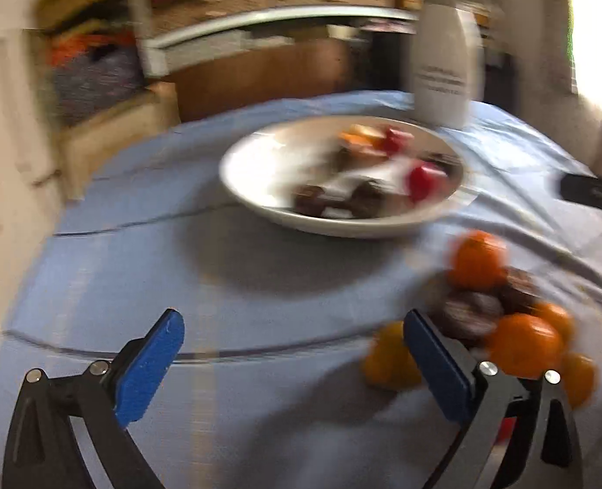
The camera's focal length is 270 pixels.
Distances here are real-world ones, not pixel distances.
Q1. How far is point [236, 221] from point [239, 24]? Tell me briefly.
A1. About 1056 mm.

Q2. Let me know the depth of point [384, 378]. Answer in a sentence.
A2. The depth is 114 mm.

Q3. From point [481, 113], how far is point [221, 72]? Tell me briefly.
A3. 976 mm or so.

